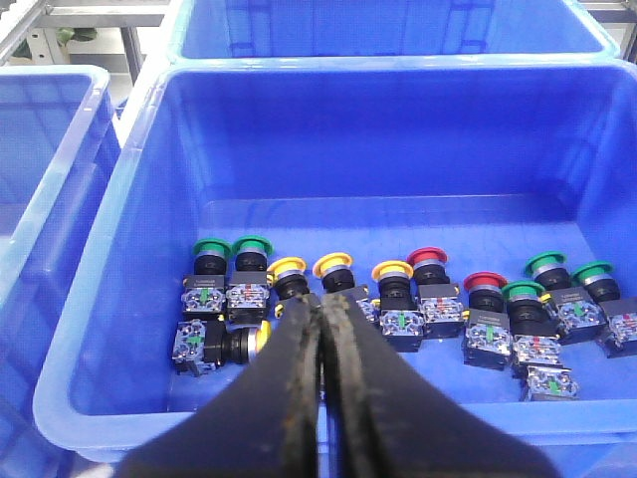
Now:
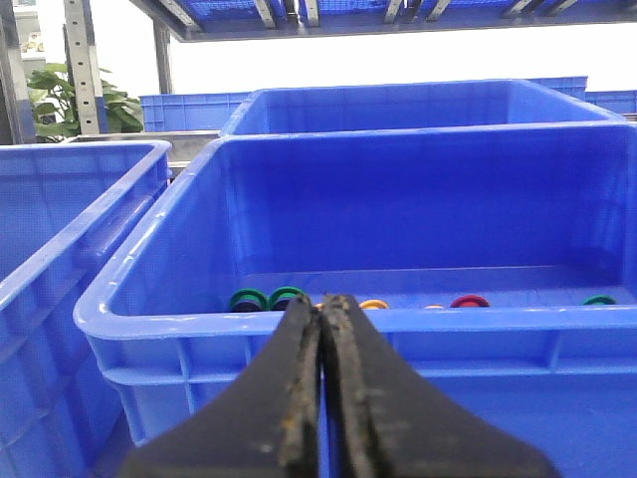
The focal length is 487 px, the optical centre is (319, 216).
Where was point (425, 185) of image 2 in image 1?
[397, 122]
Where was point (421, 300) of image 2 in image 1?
[383, 237]
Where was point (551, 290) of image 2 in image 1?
[509, 225]
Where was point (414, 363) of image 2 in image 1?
hidden
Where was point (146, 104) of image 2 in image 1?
out of view
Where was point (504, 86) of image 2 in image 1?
out of view
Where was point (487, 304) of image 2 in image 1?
[444, 255]
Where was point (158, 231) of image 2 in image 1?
[111, 255]
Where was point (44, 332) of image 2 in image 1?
[8, 369]
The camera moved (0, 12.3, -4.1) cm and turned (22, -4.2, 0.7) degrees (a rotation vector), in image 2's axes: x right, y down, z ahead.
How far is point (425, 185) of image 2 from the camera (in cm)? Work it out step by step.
Match in image 1: (397, 122)
Lens distortion: small
Corrected for the turn = (397, 122) rotated by (-22, 4.2, -0.7) degrees = (435, 310)
Disparity in y = 310 - 185 = 125 px
Pixels from centre = 310 - 216 = 94 px
Depth = (focal length * move down - pixels from centre * move ahead) / disparity = (487 * 12.3 - 94 * (-4.1)) / 125 = (5990.1 - (-385.4)) / 125 = 6375.5 / 125 = 51.0 cm
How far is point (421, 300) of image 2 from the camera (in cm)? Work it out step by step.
Match in image 1: (383, 237)
Lens distortion: small
Corrected for the turn = (383, 237) rotated by (-22, 4.2, -0.7) degrees = (430, 438)
Disparity in y = 438 - 300 = 138 px
Pixels from centre = 438 - 216 = 222 px
Depth = (focal length * move down - pixels from centre * move ahead) / disparity = (487 * 12.3 - 222 * (-4.1)) / 138 = (5990.1 - (-910.2)) / 138 = 6900.3 / 138 = 50.0 cm
